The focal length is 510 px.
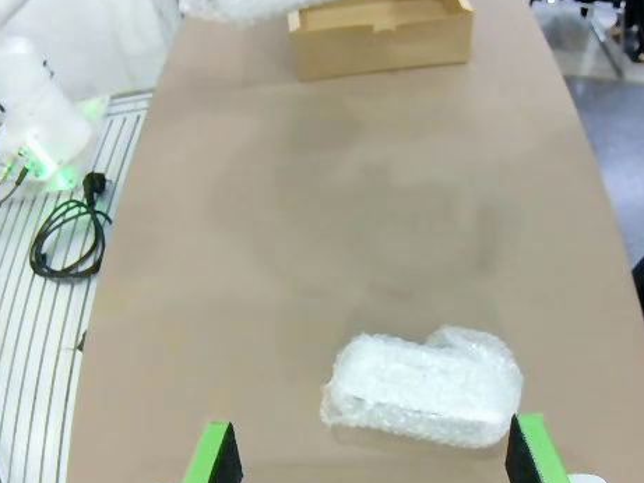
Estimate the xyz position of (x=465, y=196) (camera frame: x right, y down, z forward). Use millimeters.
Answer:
(160, -52, 553)

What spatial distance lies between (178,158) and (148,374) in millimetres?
289

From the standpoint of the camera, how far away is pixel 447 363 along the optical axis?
14.77 inches

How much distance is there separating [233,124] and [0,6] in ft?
1.387

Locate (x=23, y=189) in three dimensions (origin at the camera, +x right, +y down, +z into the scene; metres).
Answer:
(-0.554, -0.107, 0.830)

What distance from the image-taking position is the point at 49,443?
58.8 centimetres

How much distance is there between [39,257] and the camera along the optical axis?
747 mm

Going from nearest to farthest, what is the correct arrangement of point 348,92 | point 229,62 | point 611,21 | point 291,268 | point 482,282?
point 482,282 < point 291,268 < point 348,92 < point 229,62 < point 611,21

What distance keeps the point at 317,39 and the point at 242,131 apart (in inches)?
6.11

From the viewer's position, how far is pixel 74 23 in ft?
5.732

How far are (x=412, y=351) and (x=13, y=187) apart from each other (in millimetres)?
773

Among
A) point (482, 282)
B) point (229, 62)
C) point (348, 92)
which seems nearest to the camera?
point (482, 282)

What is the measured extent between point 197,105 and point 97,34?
148.9cm

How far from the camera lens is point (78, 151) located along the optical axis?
85.7 centimetres

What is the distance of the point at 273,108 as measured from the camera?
66.9 cm

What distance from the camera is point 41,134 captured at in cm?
78.8

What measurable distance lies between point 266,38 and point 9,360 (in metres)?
0.639

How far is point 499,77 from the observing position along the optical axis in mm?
659

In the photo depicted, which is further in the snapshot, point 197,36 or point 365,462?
point 197,36

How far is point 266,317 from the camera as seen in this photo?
50.3cm

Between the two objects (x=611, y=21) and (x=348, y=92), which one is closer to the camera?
(x=348, y=92)

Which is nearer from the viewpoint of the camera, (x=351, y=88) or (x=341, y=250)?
(x=341, y=250)

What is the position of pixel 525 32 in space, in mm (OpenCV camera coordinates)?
(313, -337, 716)
